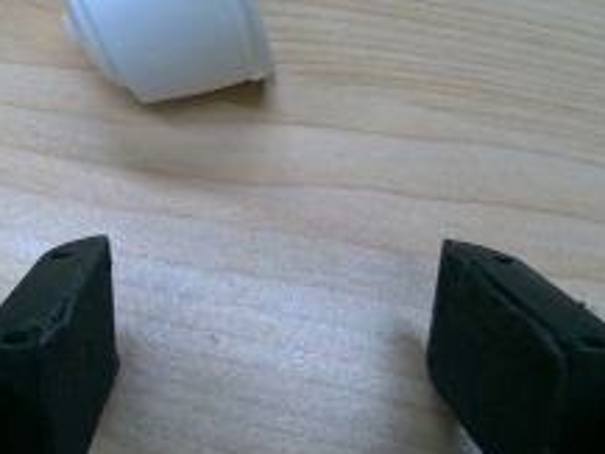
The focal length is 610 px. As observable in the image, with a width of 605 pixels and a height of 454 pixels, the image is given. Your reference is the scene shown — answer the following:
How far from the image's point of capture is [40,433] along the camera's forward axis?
6.2 centimetres

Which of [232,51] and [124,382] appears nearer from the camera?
[124,382]

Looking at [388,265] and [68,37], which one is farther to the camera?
[68,37]

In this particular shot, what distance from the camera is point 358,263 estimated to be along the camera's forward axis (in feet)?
0.396

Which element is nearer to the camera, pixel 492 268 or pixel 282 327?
pixel 492 268

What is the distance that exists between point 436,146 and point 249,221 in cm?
4.6

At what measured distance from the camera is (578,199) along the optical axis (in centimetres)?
13.6

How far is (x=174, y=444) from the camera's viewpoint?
0.097 metres

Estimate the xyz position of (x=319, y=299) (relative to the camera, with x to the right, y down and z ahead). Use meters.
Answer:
(0.003, 0.014, 0.116)

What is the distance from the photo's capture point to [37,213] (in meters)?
0.118

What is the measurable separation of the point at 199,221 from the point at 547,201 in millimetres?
73

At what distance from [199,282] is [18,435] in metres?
0.055

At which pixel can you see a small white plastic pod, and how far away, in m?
[165,6], 0.116 m

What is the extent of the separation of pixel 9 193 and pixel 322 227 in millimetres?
65

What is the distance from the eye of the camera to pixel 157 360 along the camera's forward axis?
10.5cm

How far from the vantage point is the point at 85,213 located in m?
0.119

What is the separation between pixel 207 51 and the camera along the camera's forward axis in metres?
0.123

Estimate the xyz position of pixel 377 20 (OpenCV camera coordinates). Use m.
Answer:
(0.018, -0.052, 0.160)
